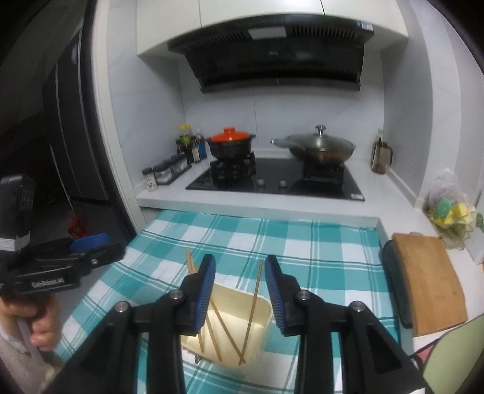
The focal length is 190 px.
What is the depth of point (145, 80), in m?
0.701
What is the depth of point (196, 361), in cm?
26.3
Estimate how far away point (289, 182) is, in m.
0.741
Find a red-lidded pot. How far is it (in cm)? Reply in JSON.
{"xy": [229, 144], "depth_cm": 78.1}
